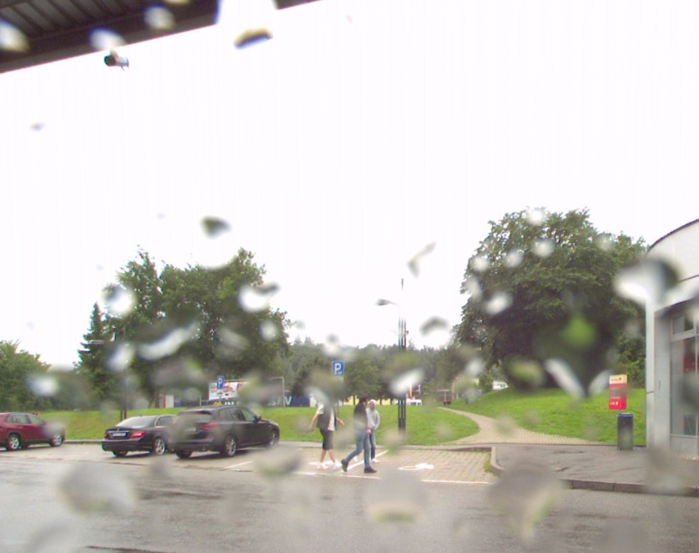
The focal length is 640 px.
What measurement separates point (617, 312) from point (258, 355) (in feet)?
98.3

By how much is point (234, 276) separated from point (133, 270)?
797cm

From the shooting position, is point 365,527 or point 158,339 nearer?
point 365,527

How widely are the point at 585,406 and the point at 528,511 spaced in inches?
854

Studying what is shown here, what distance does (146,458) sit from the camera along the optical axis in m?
22.0

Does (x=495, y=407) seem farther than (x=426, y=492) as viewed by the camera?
Yes

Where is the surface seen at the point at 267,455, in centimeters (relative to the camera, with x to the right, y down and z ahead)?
(-256, 560, 2031)

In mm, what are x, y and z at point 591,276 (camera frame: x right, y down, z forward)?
(15217, -98, 39365)

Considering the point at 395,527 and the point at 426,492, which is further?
the point at 426,492

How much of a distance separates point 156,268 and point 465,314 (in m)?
27.6

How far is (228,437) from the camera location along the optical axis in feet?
66.8

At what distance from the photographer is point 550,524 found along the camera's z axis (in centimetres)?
731

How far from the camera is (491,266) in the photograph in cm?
4169

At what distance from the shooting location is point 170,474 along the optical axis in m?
15.1

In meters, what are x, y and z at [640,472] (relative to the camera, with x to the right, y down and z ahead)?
(5.32, 3.47, 10.84)

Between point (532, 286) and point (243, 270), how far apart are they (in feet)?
77.0

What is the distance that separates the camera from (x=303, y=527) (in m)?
7.89

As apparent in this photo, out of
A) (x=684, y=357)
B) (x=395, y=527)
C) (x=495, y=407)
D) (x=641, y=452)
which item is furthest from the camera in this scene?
(x=495, y=407)

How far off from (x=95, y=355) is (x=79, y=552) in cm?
4540

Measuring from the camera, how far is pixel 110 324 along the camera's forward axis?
183 feet

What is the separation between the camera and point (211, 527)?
795 cm

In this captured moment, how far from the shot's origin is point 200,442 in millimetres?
20007

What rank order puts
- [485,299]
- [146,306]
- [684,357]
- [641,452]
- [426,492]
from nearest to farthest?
[426,492]
[641,452]
[684,357]
[485,299]
[146,306]
